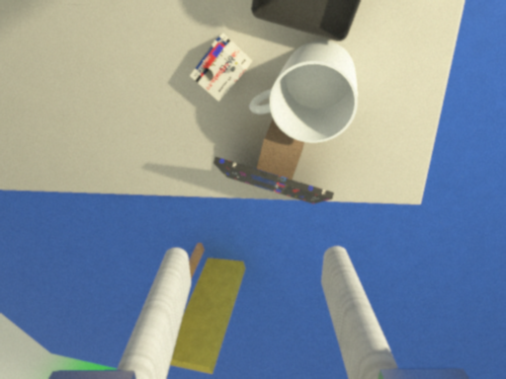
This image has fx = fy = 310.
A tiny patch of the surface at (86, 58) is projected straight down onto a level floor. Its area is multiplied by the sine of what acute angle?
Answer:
about 90°
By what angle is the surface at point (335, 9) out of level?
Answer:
about 0°
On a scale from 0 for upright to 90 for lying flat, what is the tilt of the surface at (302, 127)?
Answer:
about 1°
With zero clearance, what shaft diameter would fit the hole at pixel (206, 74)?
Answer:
about 1.8 centimetres
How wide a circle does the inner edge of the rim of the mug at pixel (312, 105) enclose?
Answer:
about 9.1 centimetres
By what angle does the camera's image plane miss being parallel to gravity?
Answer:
about 47°
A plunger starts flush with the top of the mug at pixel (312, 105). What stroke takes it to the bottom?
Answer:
about 8.0 centimetres
